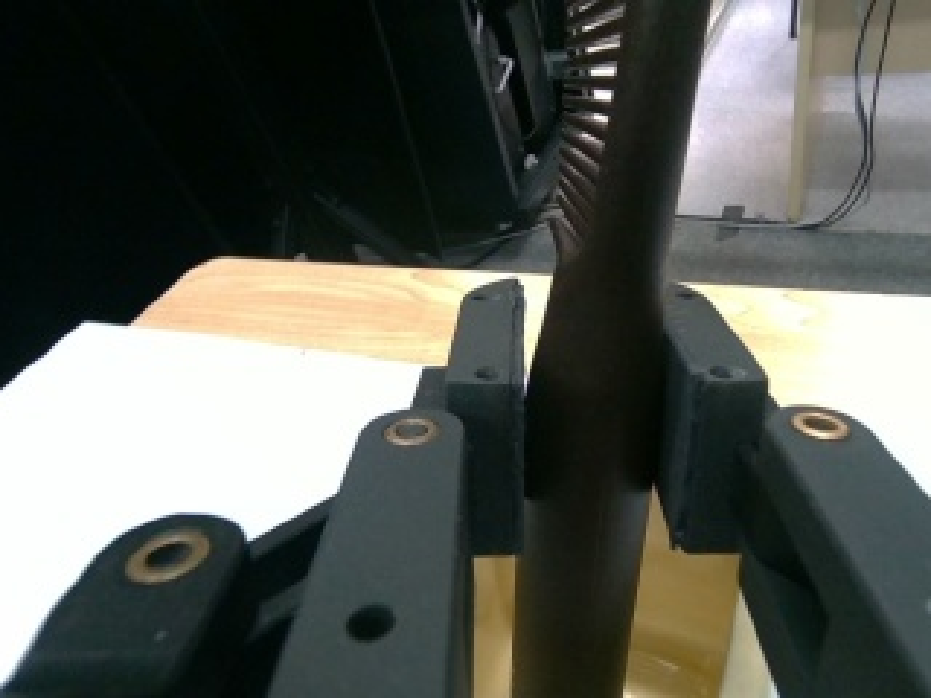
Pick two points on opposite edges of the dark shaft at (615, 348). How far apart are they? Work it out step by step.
True size ≈ 1.7 cm
Edge pixels: (539, 340), (661, 354)
Apparent size = sqrt((661 - 539)^2 + (354 - 340)^2) = 123 px
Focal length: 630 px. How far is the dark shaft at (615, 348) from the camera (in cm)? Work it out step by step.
Depth = focal length * true size / apparent size = 630 * 1.7 / 123 = 8.7 cm
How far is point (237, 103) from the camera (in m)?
1.134
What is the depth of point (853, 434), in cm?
7.3
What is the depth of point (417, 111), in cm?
126.6
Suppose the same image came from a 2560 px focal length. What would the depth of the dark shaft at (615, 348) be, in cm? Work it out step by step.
Depth = focal length * true size / apparent size = 2560 * 1.7 / 123 = 35.4 cm
